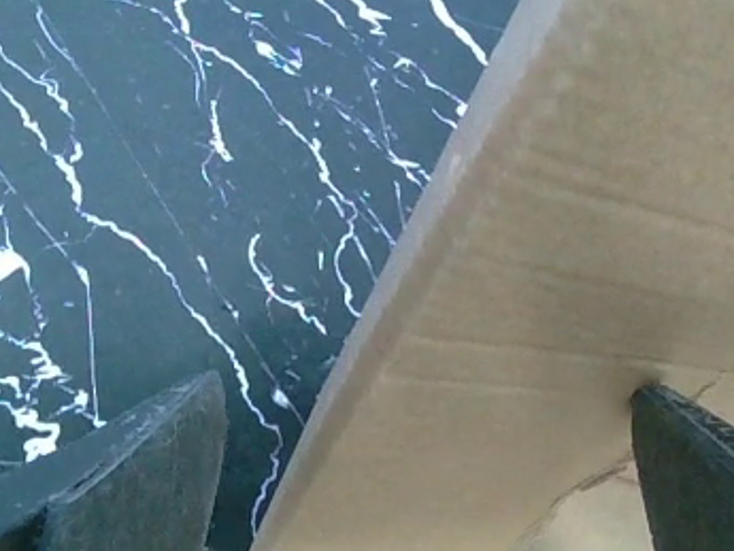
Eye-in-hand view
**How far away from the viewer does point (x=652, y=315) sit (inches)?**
4.8

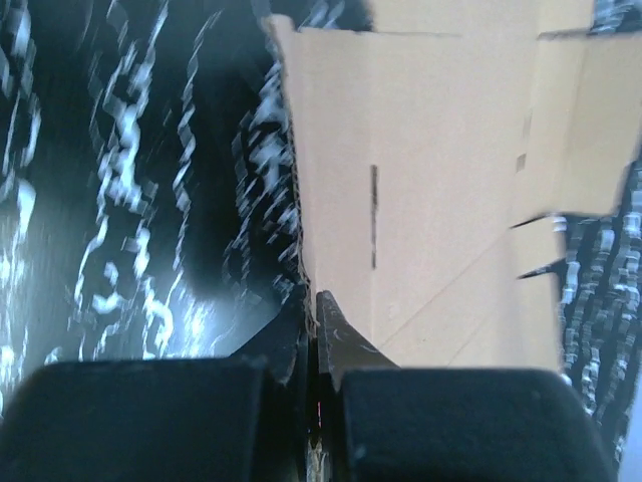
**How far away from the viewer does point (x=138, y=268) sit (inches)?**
10.6

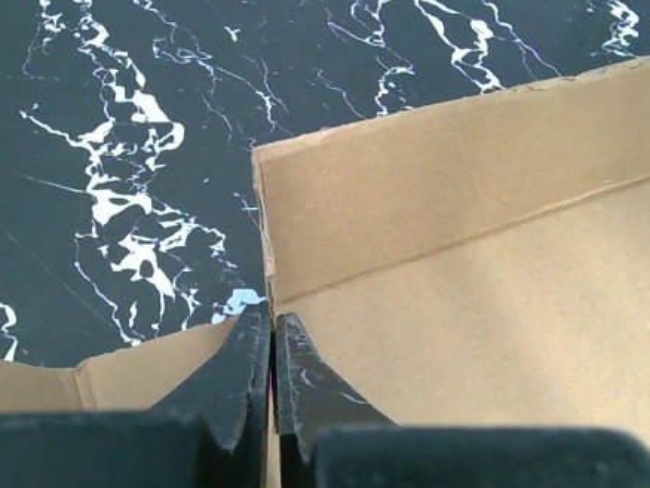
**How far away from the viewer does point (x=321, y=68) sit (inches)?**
13.5

